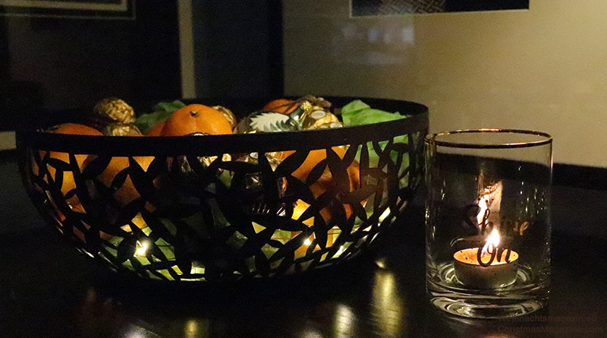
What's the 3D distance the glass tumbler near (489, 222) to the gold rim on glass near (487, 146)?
I'd say 0.060 metres.
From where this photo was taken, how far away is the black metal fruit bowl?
That's 0.618 metres.
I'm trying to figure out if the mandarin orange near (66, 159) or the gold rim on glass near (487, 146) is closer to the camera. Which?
The gold rim on glass is closer.
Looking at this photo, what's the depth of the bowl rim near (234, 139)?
The bowl rim near (234, 139) sits about 0.610 metres away.
